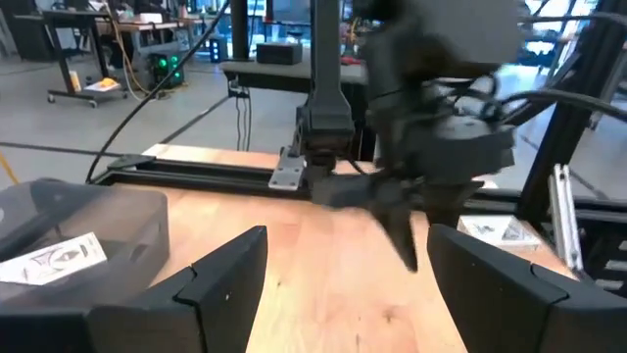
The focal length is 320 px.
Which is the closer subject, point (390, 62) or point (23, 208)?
point (390, 62)

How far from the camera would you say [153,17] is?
417.2 centimetres

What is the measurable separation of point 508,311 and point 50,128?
150.40 inches

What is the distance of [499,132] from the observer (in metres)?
0.21

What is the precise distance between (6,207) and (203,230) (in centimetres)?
22.9

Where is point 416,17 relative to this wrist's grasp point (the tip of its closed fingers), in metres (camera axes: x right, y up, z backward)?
(0.051, 0.117, -0.081)

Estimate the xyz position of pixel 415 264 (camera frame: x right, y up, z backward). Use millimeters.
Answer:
(88, -75, -280)

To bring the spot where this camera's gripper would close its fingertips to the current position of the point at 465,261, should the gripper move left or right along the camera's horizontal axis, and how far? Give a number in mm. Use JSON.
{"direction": "right", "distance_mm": 29}

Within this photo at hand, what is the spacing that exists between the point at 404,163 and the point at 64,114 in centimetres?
414.0

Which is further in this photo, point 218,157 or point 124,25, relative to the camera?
point 124,25

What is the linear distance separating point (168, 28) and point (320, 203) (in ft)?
17.15

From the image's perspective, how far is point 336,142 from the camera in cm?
51.2

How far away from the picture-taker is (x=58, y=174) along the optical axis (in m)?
2.25

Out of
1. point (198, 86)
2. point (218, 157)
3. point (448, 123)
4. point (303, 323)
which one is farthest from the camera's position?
point (198, 86)

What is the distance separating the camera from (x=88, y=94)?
11.522 ft

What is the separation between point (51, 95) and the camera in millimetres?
3791

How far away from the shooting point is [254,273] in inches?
3.53

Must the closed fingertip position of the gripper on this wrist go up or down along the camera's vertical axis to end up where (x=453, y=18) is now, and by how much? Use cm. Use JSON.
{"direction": "up", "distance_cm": 11.3}

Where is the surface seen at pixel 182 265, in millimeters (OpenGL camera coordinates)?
(-167, -107, -397)

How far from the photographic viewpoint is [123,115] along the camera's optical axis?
10.967 ft

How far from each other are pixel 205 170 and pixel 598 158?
350.9cm

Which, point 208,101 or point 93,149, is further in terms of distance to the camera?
point 208,101

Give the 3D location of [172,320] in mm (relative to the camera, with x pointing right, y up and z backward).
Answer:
(-23, -23, -51)

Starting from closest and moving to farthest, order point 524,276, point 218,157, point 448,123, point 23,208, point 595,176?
point 524,276
point 448,123
point 23,208
point 218,157
point 595,176

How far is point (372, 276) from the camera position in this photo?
1.309 feet

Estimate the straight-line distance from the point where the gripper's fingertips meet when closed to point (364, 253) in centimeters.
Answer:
34.1

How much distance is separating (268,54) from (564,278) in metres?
0.93
